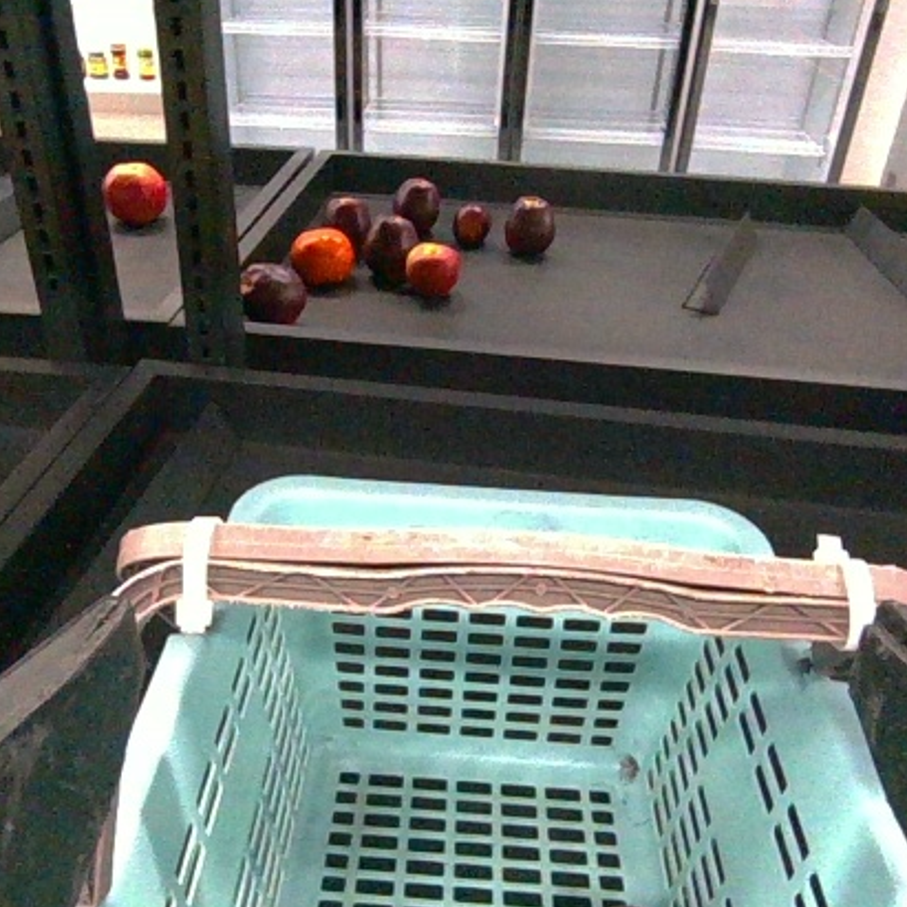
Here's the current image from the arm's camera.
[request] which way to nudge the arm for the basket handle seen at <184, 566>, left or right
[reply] Left.
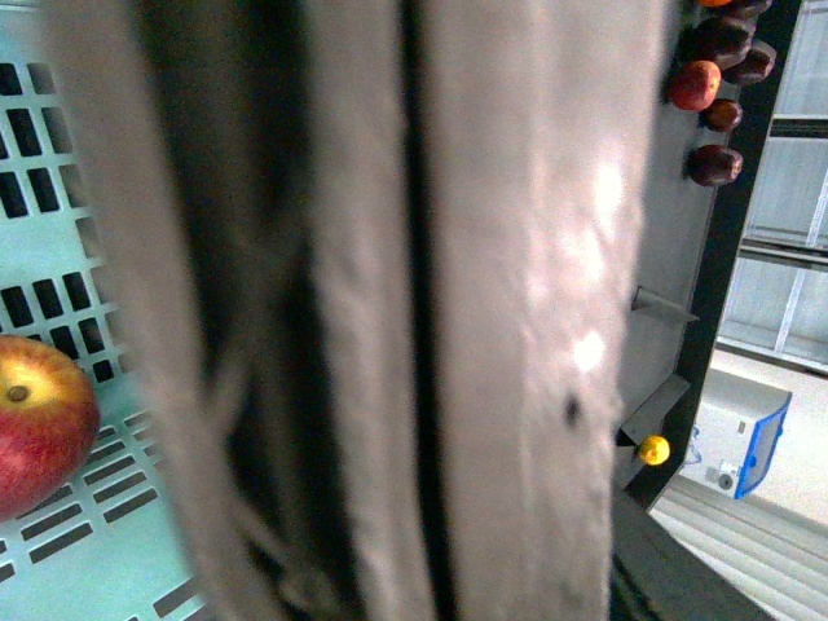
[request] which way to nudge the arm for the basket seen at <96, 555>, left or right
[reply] Left.
